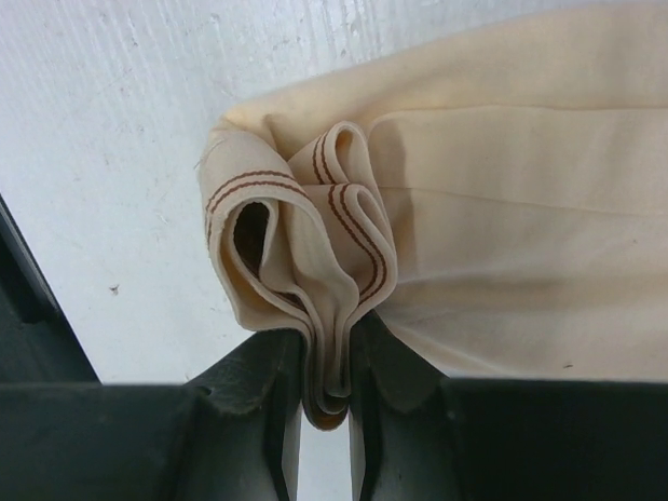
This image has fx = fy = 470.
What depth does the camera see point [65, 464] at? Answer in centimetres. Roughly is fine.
3 cm
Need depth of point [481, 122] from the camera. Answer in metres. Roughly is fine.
0.11 m
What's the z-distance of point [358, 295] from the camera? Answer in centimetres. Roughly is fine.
11 cm
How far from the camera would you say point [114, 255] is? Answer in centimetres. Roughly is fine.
18 cm
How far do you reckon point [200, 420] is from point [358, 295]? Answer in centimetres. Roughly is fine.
7 cm
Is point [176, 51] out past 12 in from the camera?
no
